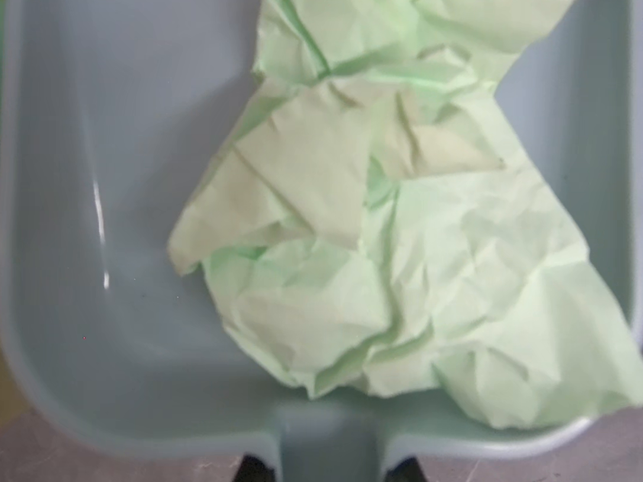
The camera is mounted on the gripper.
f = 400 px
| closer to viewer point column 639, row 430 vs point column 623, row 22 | point column 623, row 22 |
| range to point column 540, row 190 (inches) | 3 |
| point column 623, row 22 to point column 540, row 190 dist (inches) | 2 |
